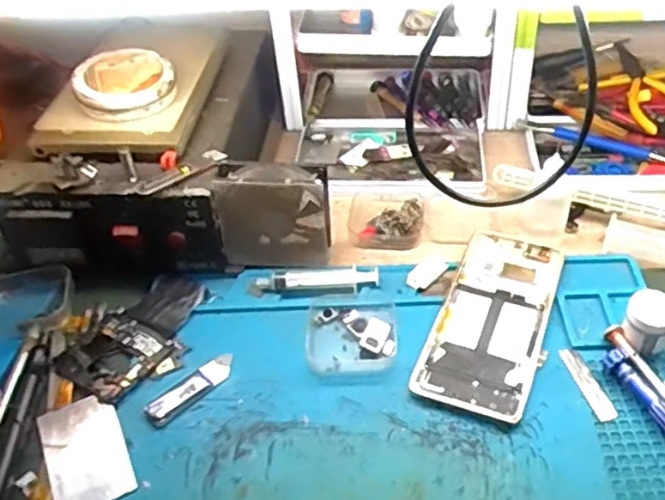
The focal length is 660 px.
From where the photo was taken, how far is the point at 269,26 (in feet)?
2.038

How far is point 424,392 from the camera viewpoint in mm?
429

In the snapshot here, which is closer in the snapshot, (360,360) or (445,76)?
(360,360)

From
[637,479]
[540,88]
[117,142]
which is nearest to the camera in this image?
[637,479]

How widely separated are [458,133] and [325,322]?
0.271m

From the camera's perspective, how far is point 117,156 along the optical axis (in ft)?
1.664

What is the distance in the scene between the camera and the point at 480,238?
528 millimetres

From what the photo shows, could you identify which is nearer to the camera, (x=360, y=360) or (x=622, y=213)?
(x=360, y=360)

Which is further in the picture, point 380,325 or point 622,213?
point 622,213

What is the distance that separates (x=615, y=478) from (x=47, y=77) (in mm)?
640

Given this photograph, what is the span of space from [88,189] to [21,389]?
14.5cm

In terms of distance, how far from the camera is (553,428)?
0.411 meters

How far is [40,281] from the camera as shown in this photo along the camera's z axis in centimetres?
54.0

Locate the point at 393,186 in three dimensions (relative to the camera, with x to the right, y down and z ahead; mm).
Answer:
(56, -57, 595)

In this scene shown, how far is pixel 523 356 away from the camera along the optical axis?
0.441 metres

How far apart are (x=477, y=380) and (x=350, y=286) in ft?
0.409

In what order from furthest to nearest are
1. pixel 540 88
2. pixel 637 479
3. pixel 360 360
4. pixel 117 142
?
pixel 540 88 → pixel 117 142 → pixel 360 360 → pixel 637 479

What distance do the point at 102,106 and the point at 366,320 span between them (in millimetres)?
260

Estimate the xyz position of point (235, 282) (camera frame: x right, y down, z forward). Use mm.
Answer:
(-75, 25, 520)

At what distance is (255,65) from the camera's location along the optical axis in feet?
2.009

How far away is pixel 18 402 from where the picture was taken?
0.440 m

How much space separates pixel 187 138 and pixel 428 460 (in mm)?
293

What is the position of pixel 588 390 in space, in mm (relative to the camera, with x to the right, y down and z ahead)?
(172, 94, 429)
